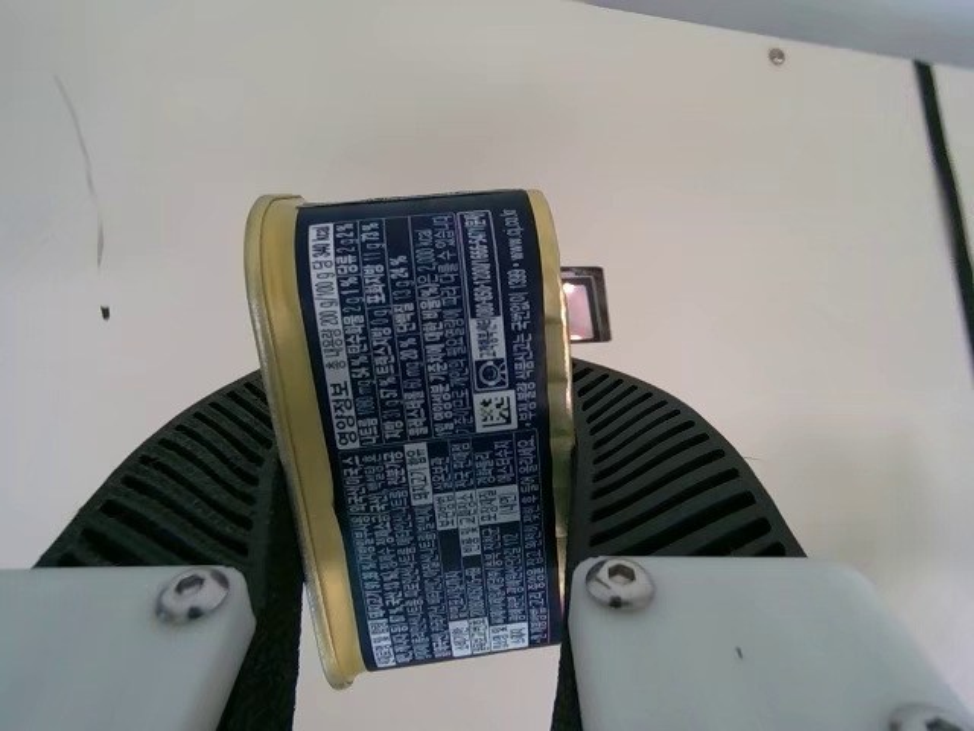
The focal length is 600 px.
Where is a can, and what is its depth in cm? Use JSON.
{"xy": [411, 331], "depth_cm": 9.3}
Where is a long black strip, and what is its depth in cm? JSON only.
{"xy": [924, 75], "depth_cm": 54.5}
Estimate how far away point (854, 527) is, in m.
0.442
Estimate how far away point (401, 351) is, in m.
0.094
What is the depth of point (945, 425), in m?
0.489
